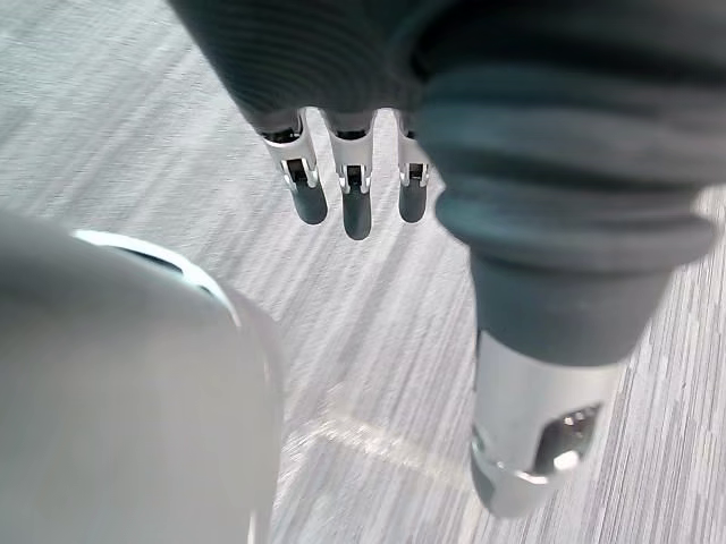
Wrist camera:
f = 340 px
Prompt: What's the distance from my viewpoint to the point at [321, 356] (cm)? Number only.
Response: 54

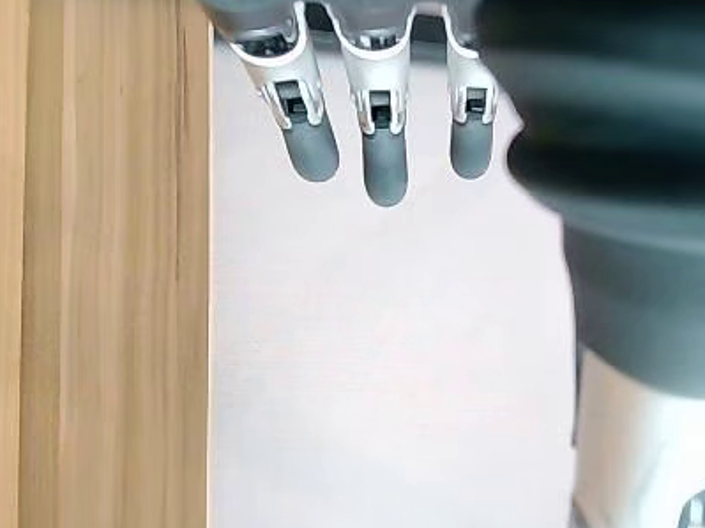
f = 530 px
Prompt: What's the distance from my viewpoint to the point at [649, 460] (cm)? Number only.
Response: 7

